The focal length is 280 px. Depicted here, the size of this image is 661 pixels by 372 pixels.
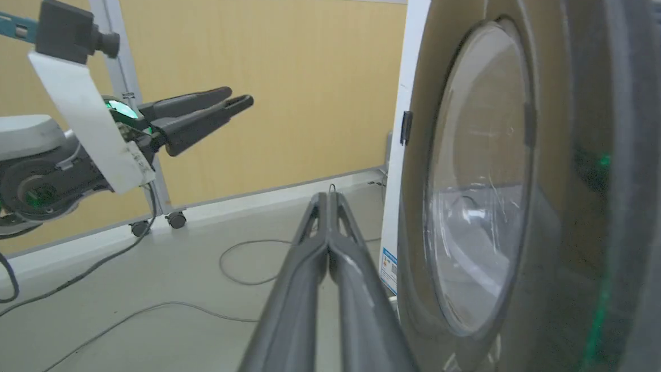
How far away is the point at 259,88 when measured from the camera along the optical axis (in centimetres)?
100.5

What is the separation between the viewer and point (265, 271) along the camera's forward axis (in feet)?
2.717

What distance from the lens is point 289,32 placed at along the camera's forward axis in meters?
0.971

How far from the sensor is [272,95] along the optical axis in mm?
1031

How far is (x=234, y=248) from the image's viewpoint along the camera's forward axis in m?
0.924

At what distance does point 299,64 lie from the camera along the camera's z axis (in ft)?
3.377
